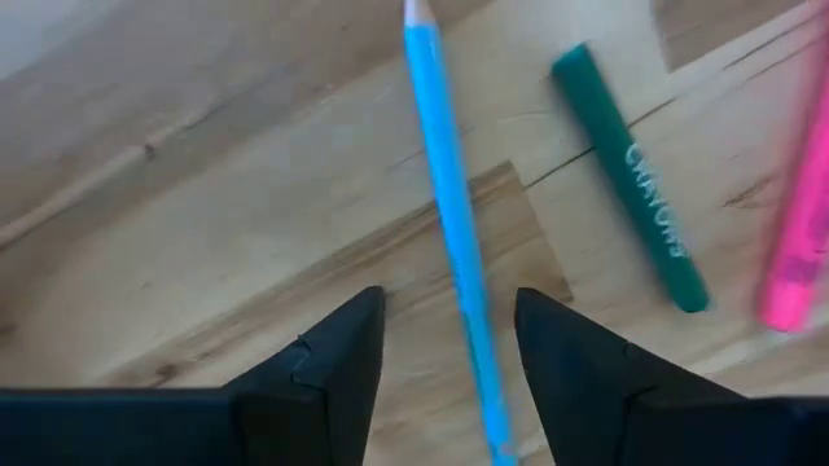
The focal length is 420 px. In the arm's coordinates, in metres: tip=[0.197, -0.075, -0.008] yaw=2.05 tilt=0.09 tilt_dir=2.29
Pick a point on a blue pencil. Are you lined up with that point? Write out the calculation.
Blue pencil: pixel (451, 233)
Spot straight below the gripper: (455, 309)
Offset right in the picture: about -0.002 m
Offset up in the picture: about 0.022 m
Picture right, in the arm's axes = (cos(yaw), sin(yaw)) = (cos(2.05), sin(2.05)) = (-0.461, 0.887)
Picture up, in the arm's axes = (-sin(yaw), cos(yaw)) = (-0.887, -0.461)
Move = offset right * picture right + offset up * picture up = -0.002 * (-0.461, 0.887) + 0.022 * (-0.887, -0.461) = (-0.019, -0.012) m
Target = tip + move = (0.197, -0.075) + (-0.019, -0.012) = (0.178, -0.087) m
Distance to move = sqrt((-0.019)^2 + (-0.012)^2) = 0.022 m
Lined up (within 0.02 m)? 0.022 >= 0.02, so no
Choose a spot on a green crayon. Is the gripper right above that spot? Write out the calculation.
Green crayon: pixel (636, 194)
Spot straight below the gripper: (455, 309)
Offset right in the picture: about 0.040 m
Offset up in the picture: about 0.031 m
Picture right, in the arm's axes = (cos(yaw), sin(yaw)) = (cos(2.05), sin(2.05)) = (-0.461, 0.887)
Picture up, in the arm's axes = (-sin(yaw), cos(yaw)) = (-0.887, -0.461)
Move = offset right * picture right + offset up * picture up = 0.040 * (-0.461, 0.887) + 0.031 * (-0.887, -0.461) = (-0.046, 0.021) m
Target = tip + move = (0.197, -0.075) + (-0.046, 0.021) = (0.151, -0.054) m
Distance to move = sqrt((-0.046)^2 + 0.021^2) = 0.051 m
Lined up (within 0.02 m)? 0.051 >= 0.02, so no
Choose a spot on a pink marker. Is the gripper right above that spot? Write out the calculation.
Pink marker: pixel (792, 259)
Spot straight below the gripper: (455, 309)
Offset right in the picture: about 0.082 m
Offset up in the picture: about 0.015 m
Picture right, in the arm's axes = (cos(yaw), sin(yaw)) = (cos(2.05), sin(2.05)) = (-0.461, 0.887)
Picture up, in the arm's axes = (-sin(yaw), cos(yaw)) = (-0.887, -0.461)
Move = offset right * picture right + offset up * picture up = 0.082 * (-0.461, 0.887) + 0.015 * (-0.887, -0.461) = (-0.051, 0.066) m
Target = tip + move = (0.197, -0.075) + (-0.051, 0.066) = (0.146, -0.009) m
Distance to move = sqrt((-0.051)^2 + 0.066^2) = 0.083 m
Lined up (within 0.02 m)? 0.083 >= 0.02, so no
